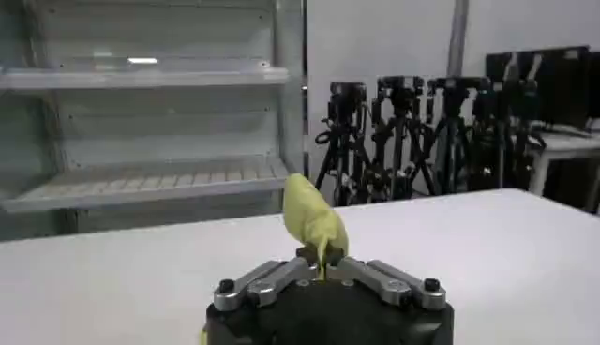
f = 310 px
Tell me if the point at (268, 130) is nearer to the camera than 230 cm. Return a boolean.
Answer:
True
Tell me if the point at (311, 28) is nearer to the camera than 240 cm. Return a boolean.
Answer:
True
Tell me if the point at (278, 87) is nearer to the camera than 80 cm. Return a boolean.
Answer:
False
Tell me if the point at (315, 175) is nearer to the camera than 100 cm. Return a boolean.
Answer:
False
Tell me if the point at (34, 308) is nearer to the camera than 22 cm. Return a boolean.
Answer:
False
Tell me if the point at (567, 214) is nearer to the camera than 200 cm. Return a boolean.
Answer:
True
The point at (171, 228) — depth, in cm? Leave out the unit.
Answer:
60
